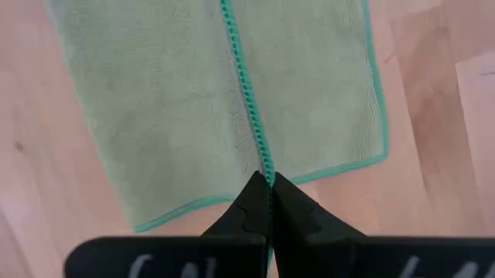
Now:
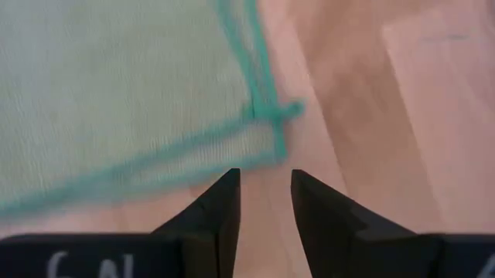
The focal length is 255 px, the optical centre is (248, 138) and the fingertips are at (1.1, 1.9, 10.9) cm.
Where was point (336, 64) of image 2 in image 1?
[423, 88]
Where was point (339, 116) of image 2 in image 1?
[423, 129]
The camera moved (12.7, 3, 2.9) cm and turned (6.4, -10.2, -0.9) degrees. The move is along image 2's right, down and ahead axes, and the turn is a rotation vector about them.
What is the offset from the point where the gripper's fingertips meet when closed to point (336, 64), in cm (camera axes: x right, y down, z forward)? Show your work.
Match in image 1: (423, 88)
Lens distortion: small
Without the rotation = (423, 88) rotated by (-6.4, 10.2, 0.9) degrees = (497, 115)
Parallax in x = 497 - 336 = 161 px
Pixels from centre = 497 - 248 = 249 px
Depth = (focal length × move right - pixels from centre × move ahead) / parallax = (255 × 12.7 - 249 × 2.9) / 161 = (3238.5 - 722.1) / 161 = 2516.4 / 161 = 15.6 cm
Right of the camera = (x - centre x) × depth / focal length = (336 - 248) × 15.6 / 255 = 5.4 cm
Down from the camera = (y - centre y) × depth / focal length = (64 - 138) × 15.6 / 255 = -4.5 cm
Offset = (right, down, depth) - fingertips = (5.4, -4.5, 15.6) - (1.1, 1.9, 10.9) = (4.3, -6.4, 4.7) cm
Is that point where the fingertips would close? no
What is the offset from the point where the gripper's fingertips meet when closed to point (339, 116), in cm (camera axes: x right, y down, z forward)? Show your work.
Match in image 1: (423, 129)
Lens distortion: small
Without the rotation = (423, 129) rotated by (-6.4, 10.2, 0.9) degrees = (501, 162)
Parallax in x = 501 - 339 = 162 px
Pixels from centre = 501 - 248 = 253 px
Depth = (focal length × move right - pixels from centre × move ahead) / parallax = (255 × 12.7 - 253 × 2.9) / 162 = (3238.5 - 733.7) / 162 = 2504.8 / 162 = 15.5 cm
Right of the camera = (x - centre x) × depth / focal length = (339 - 248) × 15.5 / 255 = 5.5 cm
Down from the camera = (y - centre y) × depth / focal length = (116 - 138) × 15.5 / 255 = -1.3 cm
Offset = (right, down, depth) - fingertips = (5.5, -1.3, 15.5) - (1.1, 1.9, 10.9) = (4.4, -3.2, 4.6) cm
Is that point where the fingertips would close? no
